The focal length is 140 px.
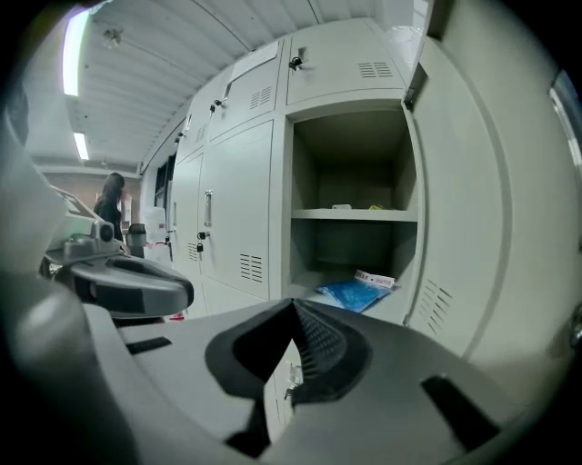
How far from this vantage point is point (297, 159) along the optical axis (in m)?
0.364

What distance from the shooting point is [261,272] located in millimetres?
297

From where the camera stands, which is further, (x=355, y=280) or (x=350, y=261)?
(x=350, y=261)

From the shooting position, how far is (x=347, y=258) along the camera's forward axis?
2.014 feet

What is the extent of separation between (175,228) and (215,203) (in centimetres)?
33.6

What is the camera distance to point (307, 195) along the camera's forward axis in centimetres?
47.4

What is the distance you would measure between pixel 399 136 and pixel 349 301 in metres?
0.454

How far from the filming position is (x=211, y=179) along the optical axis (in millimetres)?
362

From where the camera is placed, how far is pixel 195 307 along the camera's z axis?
47.1cm

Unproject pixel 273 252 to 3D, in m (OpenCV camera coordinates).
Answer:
(-0.042, 0.041, 0.280)

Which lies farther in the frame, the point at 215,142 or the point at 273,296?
the point at 215,142

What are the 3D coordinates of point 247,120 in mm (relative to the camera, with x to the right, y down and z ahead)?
(-121, -299, 297)

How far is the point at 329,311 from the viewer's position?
0.081 m

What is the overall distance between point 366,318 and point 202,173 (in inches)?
20.86

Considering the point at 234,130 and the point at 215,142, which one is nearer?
the point at 234,130

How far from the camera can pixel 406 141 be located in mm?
265

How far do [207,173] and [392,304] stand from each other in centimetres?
62.3

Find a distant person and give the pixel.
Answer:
[112, 205]
